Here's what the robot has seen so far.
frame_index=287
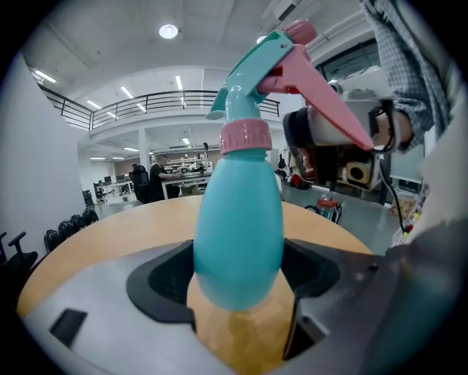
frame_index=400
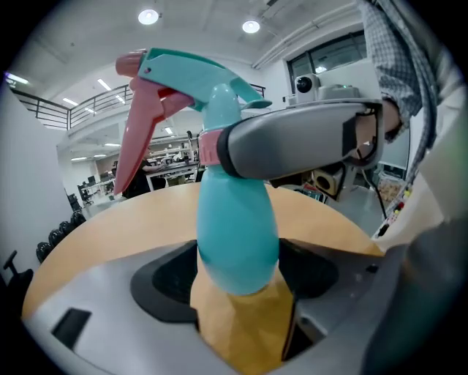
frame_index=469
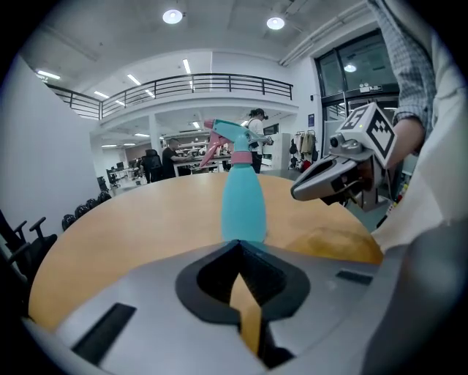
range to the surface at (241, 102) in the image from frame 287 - 6 cm.
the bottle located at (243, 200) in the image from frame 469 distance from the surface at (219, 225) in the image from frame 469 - 12 cm.
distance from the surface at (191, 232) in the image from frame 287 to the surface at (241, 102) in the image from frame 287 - 31 cm.
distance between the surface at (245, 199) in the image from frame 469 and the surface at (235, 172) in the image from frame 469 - 3 cm.
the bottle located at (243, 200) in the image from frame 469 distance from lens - 13 cm.
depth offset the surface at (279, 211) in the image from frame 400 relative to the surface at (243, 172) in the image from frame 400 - 20 cm.
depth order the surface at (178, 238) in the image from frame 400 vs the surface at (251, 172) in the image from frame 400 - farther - The surface at (178, 238) in the image from frame 400.
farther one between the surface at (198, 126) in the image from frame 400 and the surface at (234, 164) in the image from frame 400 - The surface at (198, 126) in the image from frame 400.
